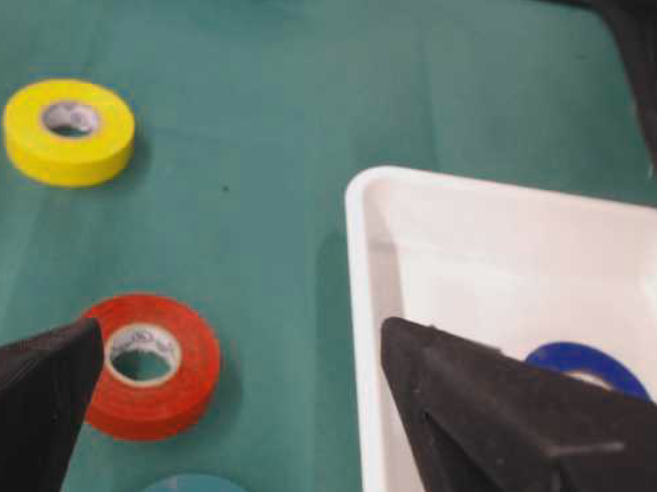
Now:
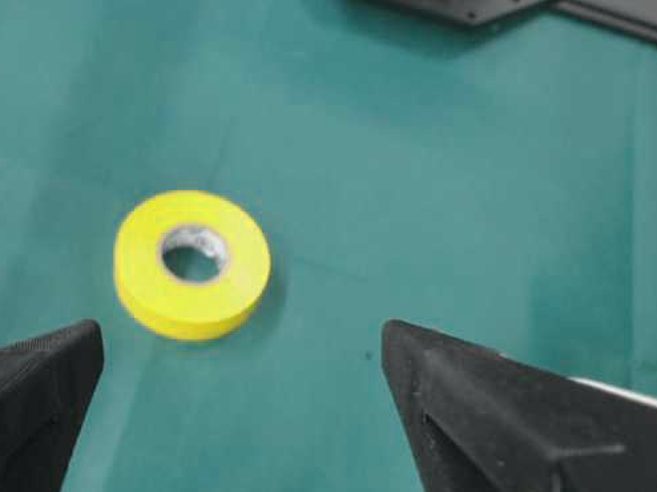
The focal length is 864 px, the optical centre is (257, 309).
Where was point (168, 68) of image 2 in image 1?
[36, 12]
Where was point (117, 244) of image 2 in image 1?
[6, 116]
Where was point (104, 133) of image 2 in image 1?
out of view
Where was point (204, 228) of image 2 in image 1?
[78, 102]
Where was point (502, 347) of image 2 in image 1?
[334, 176]
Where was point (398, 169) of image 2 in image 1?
[234, 67]
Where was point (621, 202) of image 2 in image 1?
[418, 79]
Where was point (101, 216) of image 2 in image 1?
out of view
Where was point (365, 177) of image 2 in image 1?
[207, 74]
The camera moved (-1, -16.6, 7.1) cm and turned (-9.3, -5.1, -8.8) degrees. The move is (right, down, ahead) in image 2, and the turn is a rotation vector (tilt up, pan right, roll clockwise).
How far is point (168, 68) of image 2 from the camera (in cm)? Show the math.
Same point in image 1: (36, 12)
Lens distortion: small
With the camera's turn undone = (36, 12) rotated by (9.3, 5.1, 8.8) degrees = (164, -176)
Disparity in y = -176 - 68 = -244 px
Pixels from centre = -176 - 309 = -485 px
Depth = (focal length * move down - pixels from centre * move ahead) / disparity = (864 * (-16.6) - (-485) * 7.1) / (-244) = (-14342.4 - (-3443.5)) / (-244) = -10898.9 / (-244) = 44.7 cm
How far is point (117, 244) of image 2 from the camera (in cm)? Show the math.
Same point in image 1: (6, 116)
Lens distortion: small
With the camera's turn undone = (6, 116) rotated by (9.3, 5.1, 8.8) degrees = (120, -64)
Disparity in y = -64 - 244 = -308 px
Pixels from centre = -64 - 309 = -373 px
Depth = (focal length * move down - pixels from centre * move ahead) / disparity = (864 * (-16.6) - (-373) * 7.1) / (-308) = (-14342.4 - (-2648.3)) / (-308) = -11694.1 / (-308) = 38.0 cm
